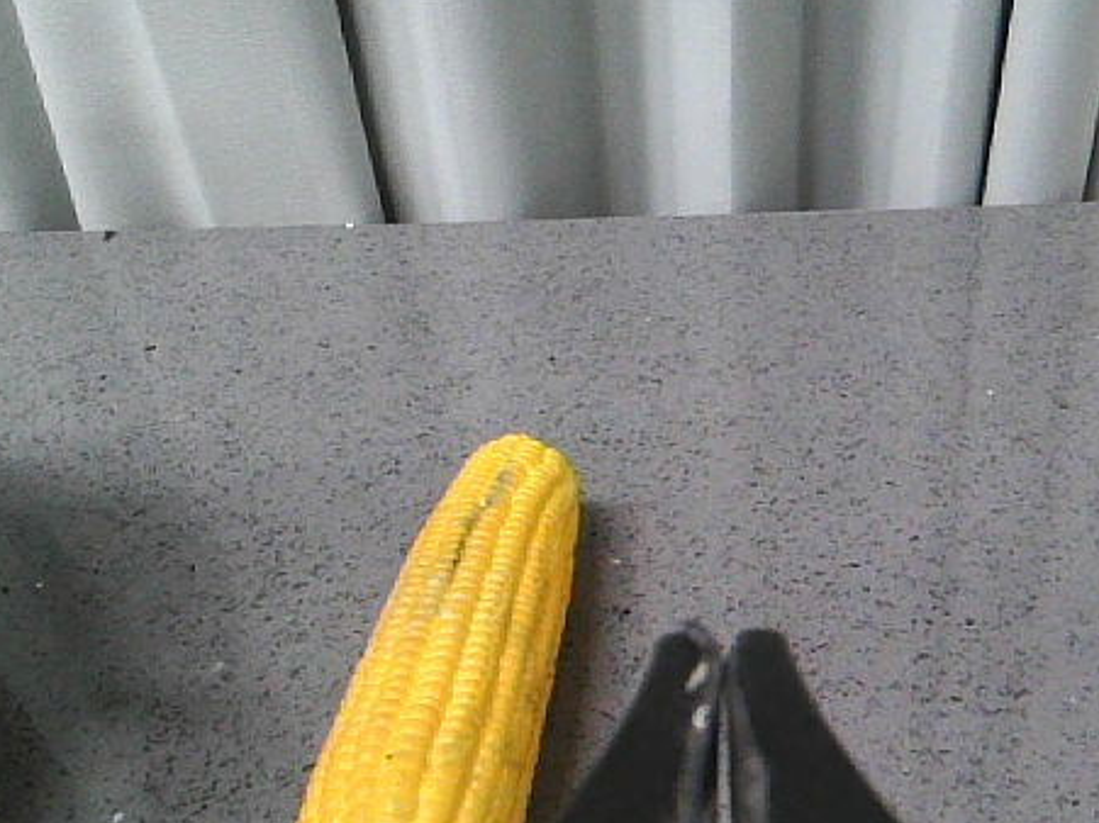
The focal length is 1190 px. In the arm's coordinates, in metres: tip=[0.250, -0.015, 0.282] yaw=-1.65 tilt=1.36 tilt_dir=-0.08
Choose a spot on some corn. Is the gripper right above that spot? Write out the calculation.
Corn: pixel (422, 782)
Spot straight below the gripper: below the picture
Error right in the picture ≈ -0.071 m
Error up in the picture ≈ 0.095 m
Picture right, in the arm's axes = (cos(yaw), sin(yaw)) = (cos(-1.65), sin(-1.65)) = (-0.079, -0.997)
Picture up, in the arm's axes = (-sin(yaw), cos(yaw)) = (0.997, -0.079)
Move = error right × picture right + error up × picture up = -0.071 × (-0.079, -0.997) + 0.095 × (0.997, -0.079) = (0.100, 0.063) m
New position = tip + move = (0.250, -0.015) + (0.100, 0.063) = (0.350, 0.048) m
Length of the move = √(0.100² + 0.063²) = 0.118 m
Lined up (within 0.02 m)? 0.118 ≥ 0.02, so no
